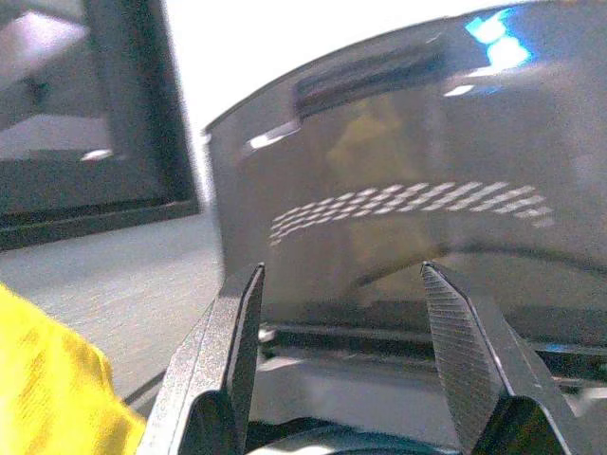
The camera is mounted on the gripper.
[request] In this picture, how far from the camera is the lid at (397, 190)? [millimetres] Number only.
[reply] 357
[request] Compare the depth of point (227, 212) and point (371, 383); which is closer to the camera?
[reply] point (371, 383)
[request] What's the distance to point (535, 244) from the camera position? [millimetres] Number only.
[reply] 299
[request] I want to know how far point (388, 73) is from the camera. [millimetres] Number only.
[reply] 347
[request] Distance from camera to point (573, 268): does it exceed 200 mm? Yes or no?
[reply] yes
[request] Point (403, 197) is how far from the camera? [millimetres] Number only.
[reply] 354
